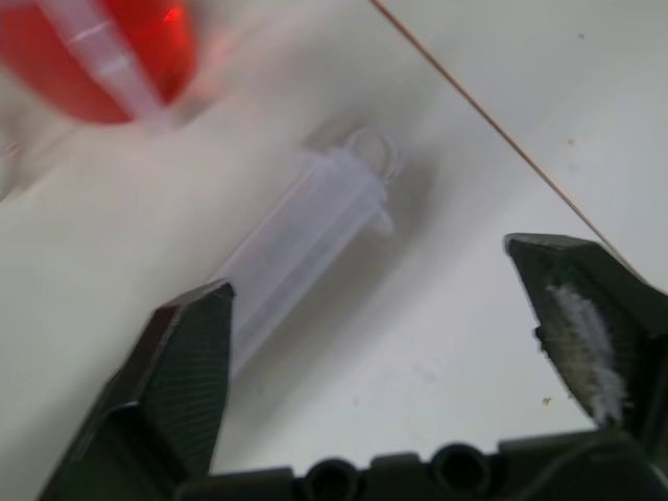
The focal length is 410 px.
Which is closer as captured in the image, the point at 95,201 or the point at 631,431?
the point at 631,431

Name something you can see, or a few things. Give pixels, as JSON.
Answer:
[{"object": "syringe", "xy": [314, 240]}]

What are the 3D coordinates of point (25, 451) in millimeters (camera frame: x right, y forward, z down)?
(-119, 160, 79)

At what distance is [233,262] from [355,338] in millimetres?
61

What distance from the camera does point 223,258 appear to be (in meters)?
0.175

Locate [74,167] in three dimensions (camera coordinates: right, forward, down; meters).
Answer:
(-0.110, 0.177, -0.035)

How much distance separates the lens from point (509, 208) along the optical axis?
0.641 ft

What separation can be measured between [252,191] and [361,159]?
0.051 metres

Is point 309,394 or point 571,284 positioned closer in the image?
point 571,284

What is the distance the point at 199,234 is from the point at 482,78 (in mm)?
156

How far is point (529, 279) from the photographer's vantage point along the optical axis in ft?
0.307

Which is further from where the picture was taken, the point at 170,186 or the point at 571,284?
the point at 170,186

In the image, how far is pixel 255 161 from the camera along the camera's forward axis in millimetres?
183

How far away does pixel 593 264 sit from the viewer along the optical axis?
73 mm

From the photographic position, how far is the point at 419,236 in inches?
7.30

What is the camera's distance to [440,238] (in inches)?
7.35

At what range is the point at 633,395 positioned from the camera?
2.41 inches

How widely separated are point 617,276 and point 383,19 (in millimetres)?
180
